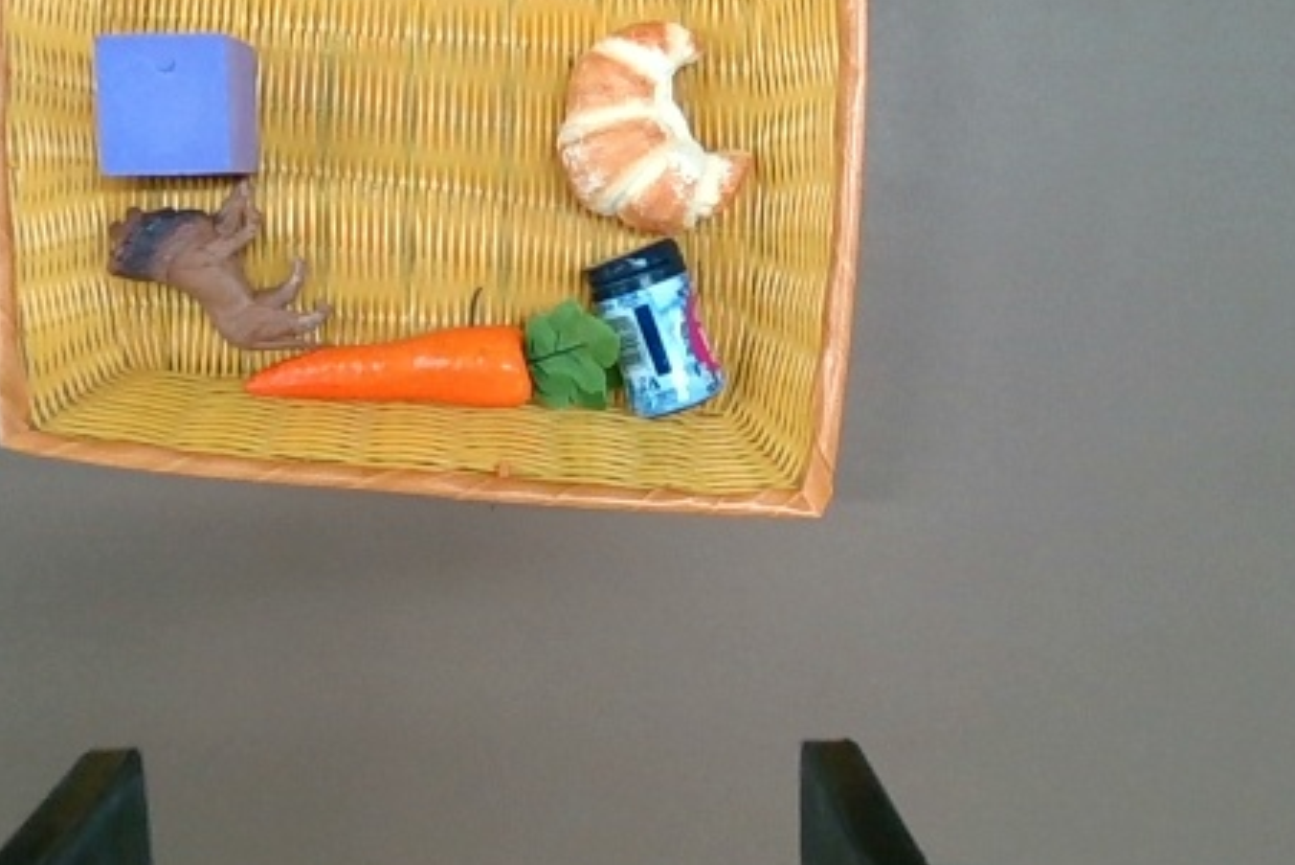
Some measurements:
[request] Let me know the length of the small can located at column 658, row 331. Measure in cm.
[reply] Somewhere around 7.9cm.
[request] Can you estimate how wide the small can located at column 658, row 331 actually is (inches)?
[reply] That'd be about 1.6in.
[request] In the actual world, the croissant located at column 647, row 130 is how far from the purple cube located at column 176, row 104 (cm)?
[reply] I get 21.3cm.
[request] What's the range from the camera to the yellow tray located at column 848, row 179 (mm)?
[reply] It's roughly 497mm from the lens.
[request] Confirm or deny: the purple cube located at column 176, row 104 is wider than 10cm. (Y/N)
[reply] N.
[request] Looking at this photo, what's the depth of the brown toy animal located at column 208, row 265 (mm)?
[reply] Estimated at 541mm.
